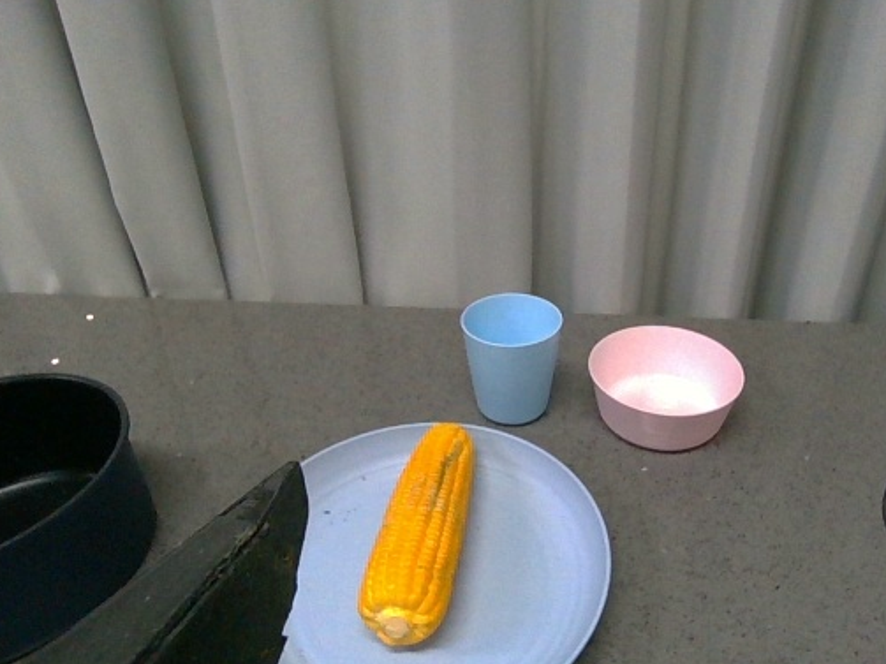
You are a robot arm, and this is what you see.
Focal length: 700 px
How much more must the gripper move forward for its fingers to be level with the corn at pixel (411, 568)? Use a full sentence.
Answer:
In the gripper's forward direction, the gap from the tips to the corn at pixel (411, 568) measures 180 millimeters.
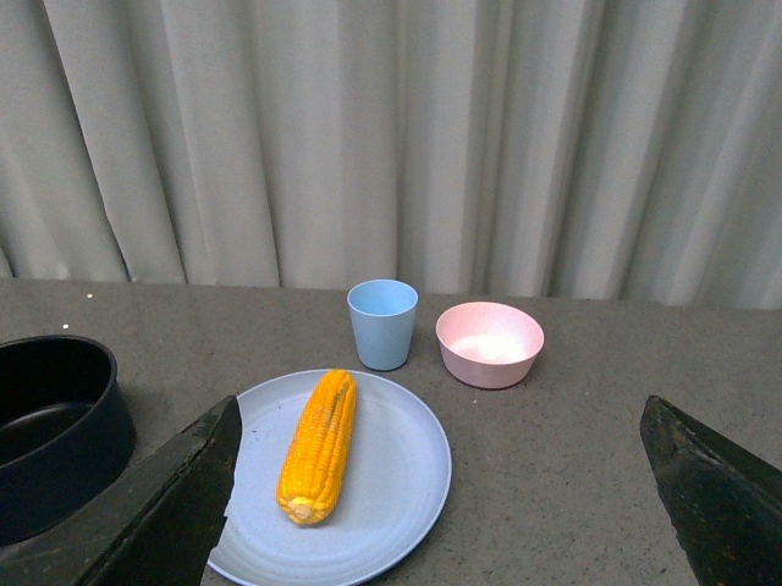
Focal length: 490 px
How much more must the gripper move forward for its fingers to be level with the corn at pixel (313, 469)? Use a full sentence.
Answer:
In the gripper's forward direction, the gap from the tips to the corn at pixel (313, 469) measures 180 millimeters.
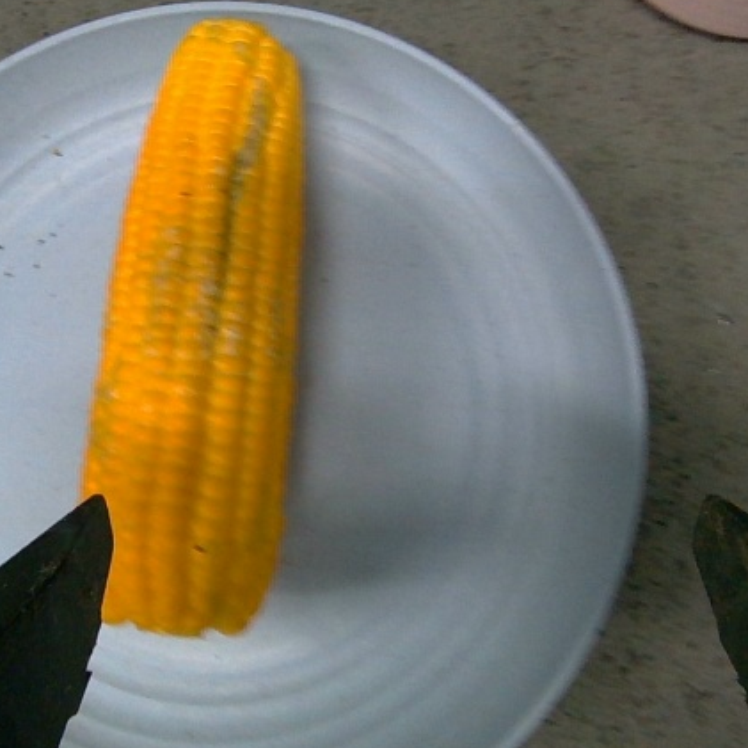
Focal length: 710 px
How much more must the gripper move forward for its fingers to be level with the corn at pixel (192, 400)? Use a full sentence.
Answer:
In the gripper's forward direction, the gap from the tips to the corn at pixel (192, 400) measures 53 millimeters.
